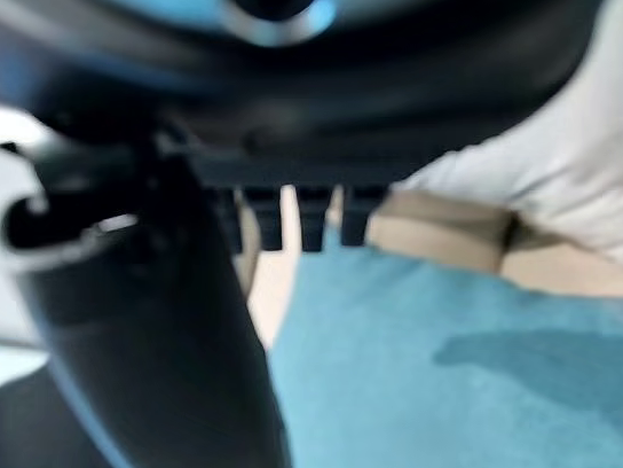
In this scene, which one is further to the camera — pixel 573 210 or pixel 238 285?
pixel 573 210

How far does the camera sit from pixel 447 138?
6.4cm

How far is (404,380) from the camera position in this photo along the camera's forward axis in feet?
0.846

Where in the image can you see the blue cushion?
[494, 394]

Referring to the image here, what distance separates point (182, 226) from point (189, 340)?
24mm

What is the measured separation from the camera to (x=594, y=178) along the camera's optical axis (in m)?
0.275

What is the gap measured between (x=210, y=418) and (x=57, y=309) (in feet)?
0.128

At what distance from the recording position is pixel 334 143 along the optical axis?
0.210 ft

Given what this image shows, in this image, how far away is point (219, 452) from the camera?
0.262 ft

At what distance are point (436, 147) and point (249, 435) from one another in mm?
76

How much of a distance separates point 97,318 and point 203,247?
0.024 m

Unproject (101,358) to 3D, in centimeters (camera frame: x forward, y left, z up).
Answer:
(6.6, 4.1, -2.5)

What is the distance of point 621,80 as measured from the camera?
0.846 ft

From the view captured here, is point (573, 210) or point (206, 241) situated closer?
point (206, 241)

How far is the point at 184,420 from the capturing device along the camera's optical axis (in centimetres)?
7.4

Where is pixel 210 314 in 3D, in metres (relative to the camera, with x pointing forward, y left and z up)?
(0.072, 0.021, -0.017)

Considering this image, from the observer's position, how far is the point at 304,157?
0.068 metres

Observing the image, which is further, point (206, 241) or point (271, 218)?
point (271, 218)
